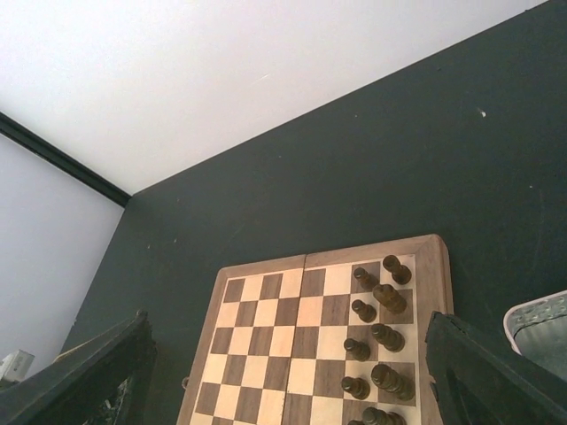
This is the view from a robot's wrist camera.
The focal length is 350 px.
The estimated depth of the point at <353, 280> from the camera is 33.8 cm.
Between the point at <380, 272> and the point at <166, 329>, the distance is 34.4 cm.
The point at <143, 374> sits 8.8 cm from the camera.
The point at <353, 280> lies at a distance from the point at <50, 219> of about 76.1 cm.
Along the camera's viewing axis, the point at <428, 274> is 29.8 cm out.
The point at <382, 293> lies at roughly 27.6 cm from the camera.
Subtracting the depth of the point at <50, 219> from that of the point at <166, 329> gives -28.4 cm.
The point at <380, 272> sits 32.6 cm from the camera.
